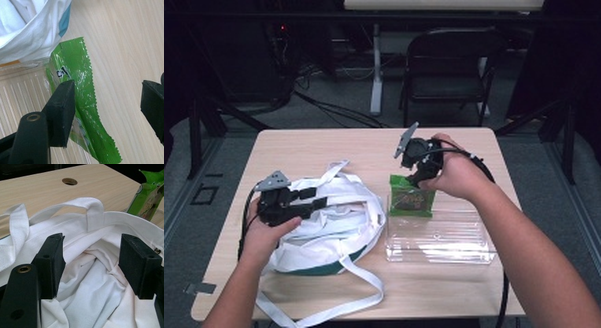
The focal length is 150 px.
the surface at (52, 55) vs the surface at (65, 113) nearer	surface at (65, 113)
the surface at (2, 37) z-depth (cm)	18.5
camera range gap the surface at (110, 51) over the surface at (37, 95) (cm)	4.7
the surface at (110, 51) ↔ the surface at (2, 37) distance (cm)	19.6
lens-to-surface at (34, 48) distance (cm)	18.4
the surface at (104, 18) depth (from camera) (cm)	30.8
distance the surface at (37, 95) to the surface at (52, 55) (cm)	14.0
